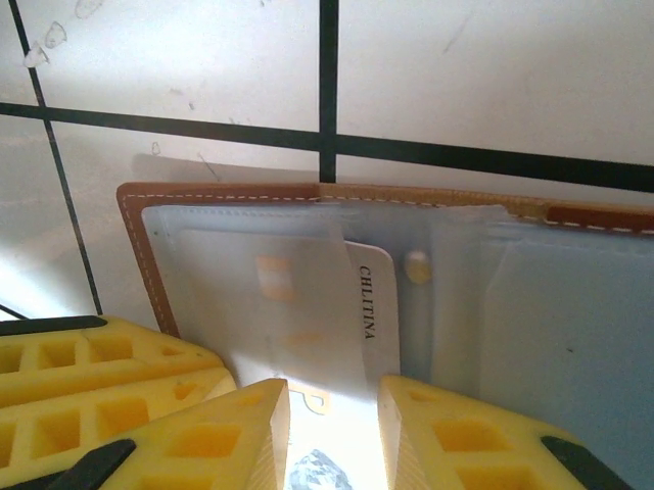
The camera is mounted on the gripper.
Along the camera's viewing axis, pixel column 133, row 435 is 2.6in out.
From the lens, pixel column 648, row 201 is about 2.4in away.
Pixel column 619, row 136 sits 2.3in from the camera.
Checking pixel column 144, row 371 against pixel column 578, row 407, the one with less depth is pixel column 578, row 407.
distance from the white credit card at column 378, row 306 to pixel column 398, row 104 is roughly 1.5in
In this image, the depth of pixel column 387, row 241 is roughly 3.0in.
